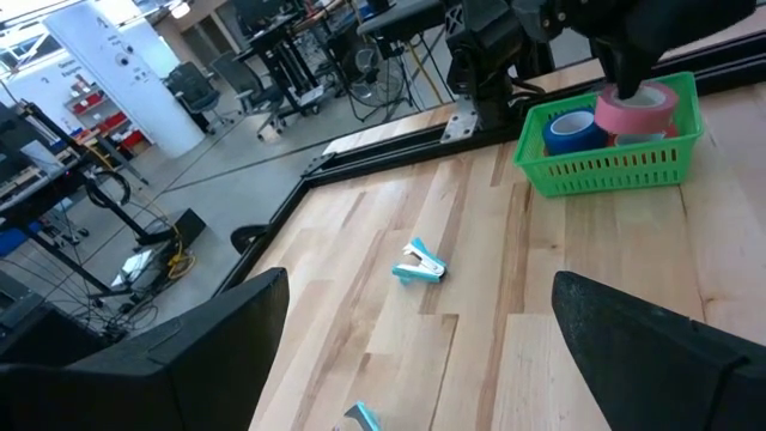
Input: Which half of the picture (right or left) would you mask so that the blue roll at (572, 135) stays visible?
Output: left
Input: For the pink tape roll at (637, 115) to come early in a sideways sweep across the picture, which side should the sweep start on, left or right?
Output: right
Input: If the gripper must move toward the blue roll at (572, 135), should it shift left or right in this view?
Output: right
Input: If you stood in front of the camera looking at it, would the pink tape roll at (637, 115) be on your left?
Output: yes
